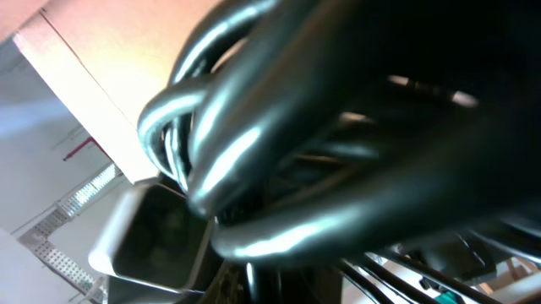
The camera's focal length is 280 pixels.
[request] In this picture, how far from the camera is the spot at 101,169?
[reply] Approximately 2.37 metres
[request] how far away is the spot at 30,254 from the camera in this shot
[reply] Approximately 1.62 metres
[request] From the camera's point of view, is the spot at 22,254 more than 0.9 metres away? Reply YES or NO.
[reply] YES
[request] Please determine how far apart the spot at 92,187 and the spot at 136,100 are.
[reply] Approximately 1.73 metres
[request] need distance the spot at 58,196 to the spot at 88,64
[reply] Approximately 1.56 metres
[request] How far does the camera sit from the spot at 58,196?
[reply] Approximately 1.97 metres
